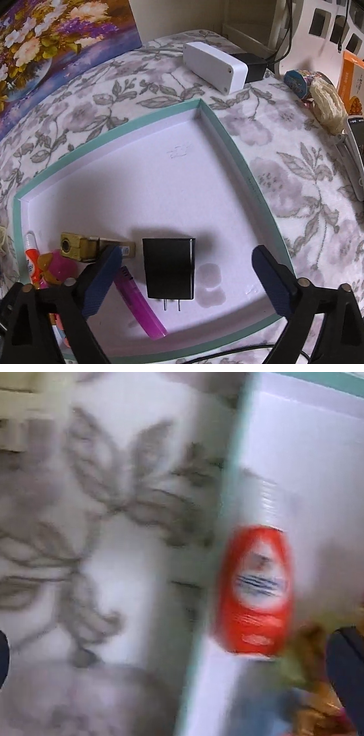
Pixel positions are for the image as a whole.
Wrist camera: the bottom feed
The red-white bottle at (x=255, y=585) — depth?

15.5 centimeters

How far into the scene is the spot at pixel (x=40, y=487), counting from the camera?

17.9 centimeters

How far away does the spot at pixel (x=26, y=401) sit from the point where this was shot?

16.3 centimeters

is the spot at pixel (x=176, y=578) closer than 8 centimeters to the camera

no

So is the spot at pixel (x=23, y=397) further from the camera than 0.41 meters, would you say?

no

